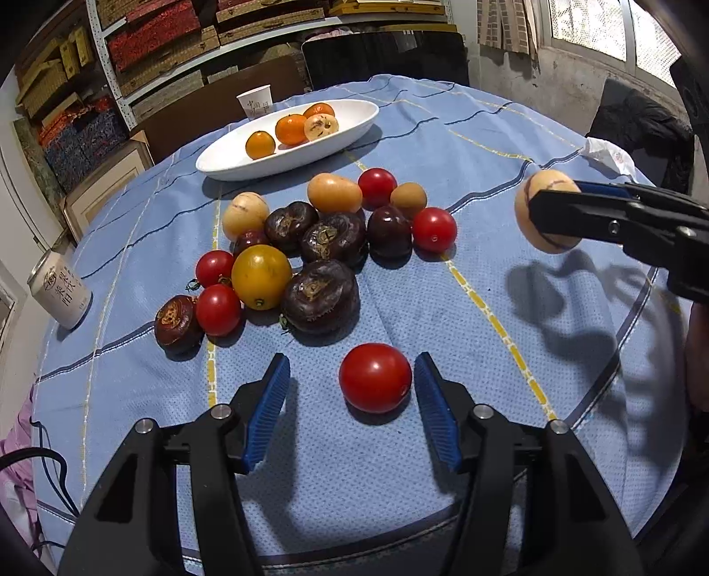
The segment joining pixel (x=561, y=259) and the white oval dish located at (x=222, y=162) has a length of 401 mm.
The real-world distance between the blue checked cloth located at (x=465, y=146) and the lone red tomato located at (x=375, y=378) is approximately 284 mm.
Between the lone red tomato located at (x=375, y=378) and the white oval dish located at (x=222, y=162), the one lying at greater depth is the white oval dish.
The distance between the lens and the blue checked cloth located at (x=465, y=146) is 260 mm.
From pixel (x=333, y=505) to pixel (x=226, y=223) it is 190 mm.
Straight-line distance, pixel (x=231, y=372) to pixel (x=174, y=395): 44 mm.
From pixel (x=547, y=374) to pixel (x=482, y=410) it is 69 mm.
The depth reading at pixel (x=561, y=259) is 142 mm.
